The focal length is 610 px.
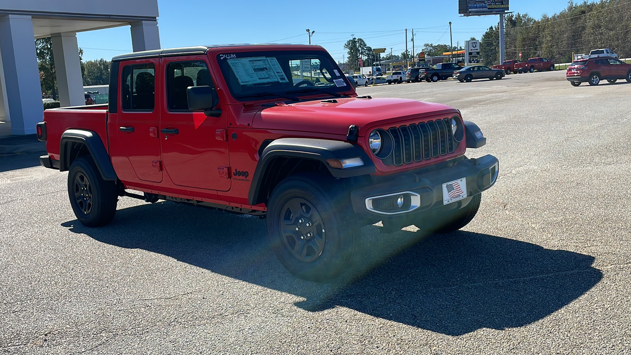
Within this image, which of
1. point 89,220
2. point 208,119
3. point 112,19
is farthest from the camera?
point 112,19

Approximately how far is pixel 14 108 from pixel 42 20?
3.82 metres

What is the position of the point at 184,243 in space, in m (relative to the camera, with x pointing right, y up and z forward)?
(-1.35, -0.68, 6.31)

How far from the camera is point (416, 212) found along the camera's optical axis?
4573 millimetres

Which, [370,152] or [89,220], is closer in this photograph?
[370,152]

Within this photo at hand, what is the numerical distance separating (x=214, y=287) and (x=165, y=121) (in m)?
1.90

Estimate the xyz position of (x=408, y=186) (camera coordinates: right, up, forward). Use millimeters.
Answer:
(689, -65, 4545)

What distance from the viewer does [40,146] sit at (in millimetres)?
17542

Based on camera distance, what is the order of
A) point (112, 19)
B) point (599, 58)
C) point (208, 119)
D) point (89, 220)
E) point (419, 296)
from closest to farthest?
point (419, 296) < point (208, 119) < point (89, 220) < point (112, 19) < point (599, 58)

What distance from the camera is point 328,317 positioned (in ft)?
13.9

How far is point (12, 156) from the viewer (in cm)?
1571

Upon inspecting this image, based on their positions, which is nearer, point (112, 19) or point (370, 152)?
point (370, 152)

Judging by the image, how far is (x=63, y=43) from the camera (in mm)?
27198

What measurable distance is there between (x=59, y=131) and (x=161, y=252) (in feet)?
8.62

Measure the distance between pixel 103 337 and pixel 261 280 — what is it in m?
1.41

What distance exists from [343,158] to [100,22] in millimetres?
21801

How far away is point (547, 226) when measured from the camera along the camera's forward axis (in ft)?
20.3

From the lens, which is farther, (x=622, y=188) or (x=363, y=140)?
(x=622, y=188)

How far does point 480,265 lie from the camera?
5102 millimetres

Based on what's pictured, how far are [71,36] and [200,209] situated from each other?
2261 cm

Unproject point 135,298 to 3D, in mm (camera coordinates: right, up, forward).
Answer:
(-1413, -946, 4790)

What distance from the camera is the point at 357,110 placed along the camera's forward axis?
16.2 feet

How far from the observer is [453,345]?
3.71 m
